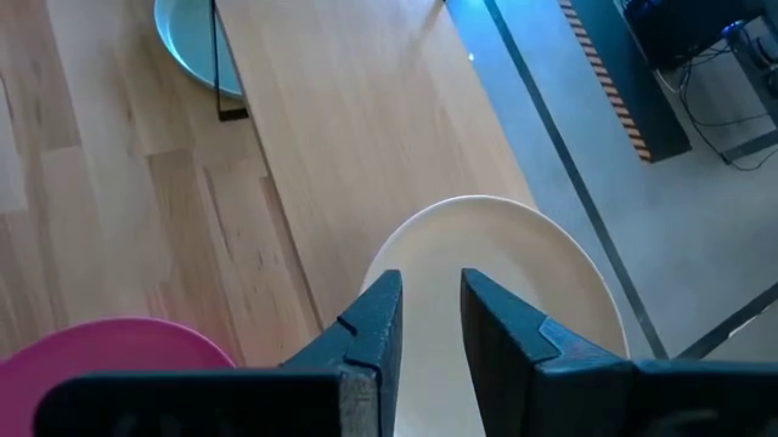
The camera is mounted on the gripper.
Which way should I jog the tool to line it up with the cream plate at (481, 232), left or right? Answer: Right.
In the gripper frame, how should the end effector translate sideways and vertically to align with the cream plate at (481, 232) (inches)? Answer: Right by 1.9 in, then down by 1.8 in.
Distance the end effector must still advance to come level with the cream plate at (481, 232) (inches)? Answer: 6.0 in.
